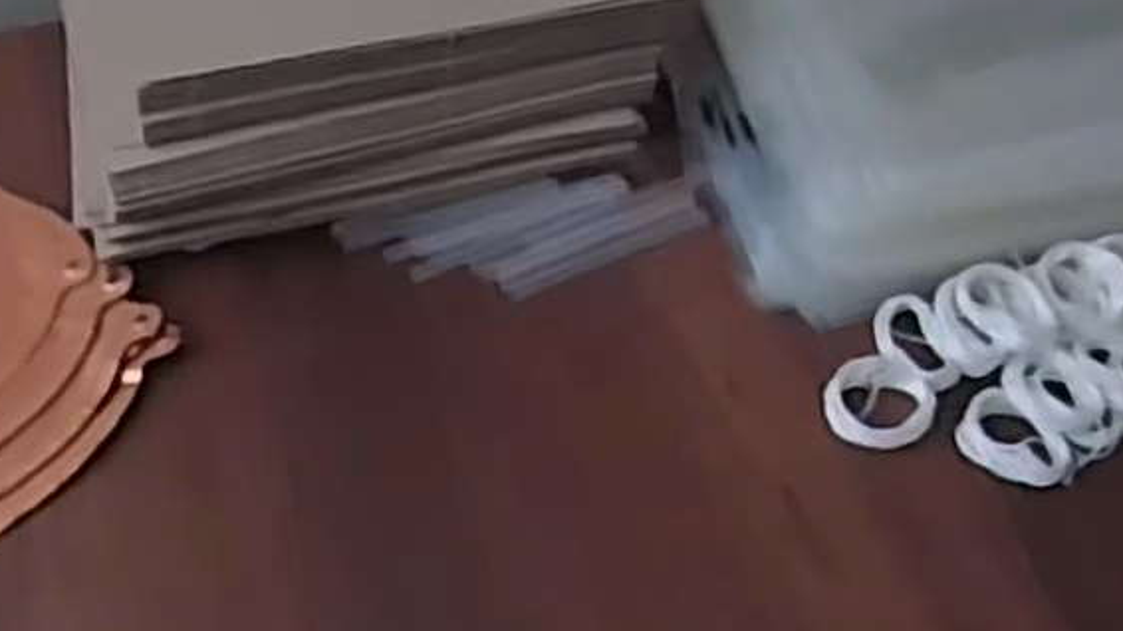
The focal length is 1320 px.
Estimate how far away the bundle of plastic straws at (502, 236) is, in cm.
47.1
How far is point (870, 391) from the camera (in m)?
0.434
